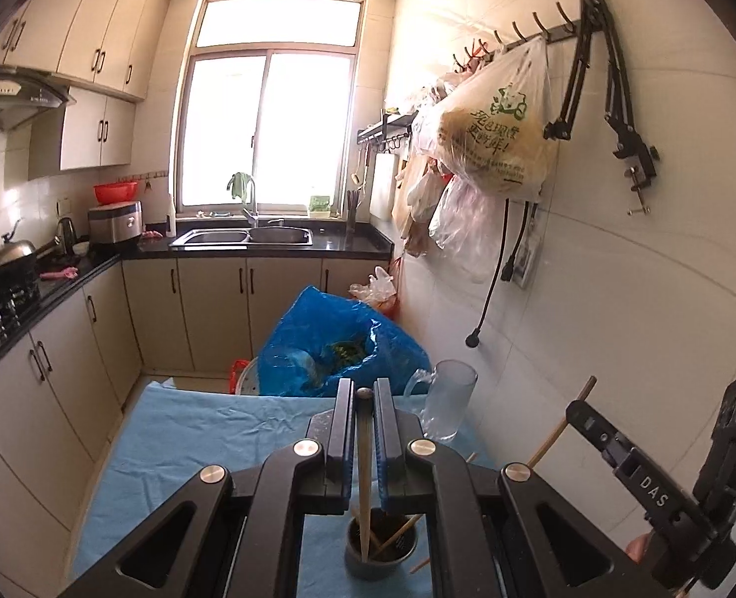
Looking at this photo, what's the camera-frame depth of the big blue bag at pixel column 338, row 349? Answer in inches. Its depth is about 35.1 inches.
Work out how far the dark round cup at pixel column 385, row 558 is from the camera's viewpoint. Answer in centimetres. I'd say 27.8 centimetres.
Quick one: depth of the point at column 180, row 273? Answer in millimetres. 1306 millimetres, roughly.
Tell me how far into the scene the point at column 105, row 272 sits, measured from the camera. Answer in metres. It's roughly 1.054 metres from the lens.
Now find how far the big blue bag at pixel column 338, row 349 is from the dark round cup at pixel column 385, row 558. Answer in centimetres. Just about 64.7 centimetres.
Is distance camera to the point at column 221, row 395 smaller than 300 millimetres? No
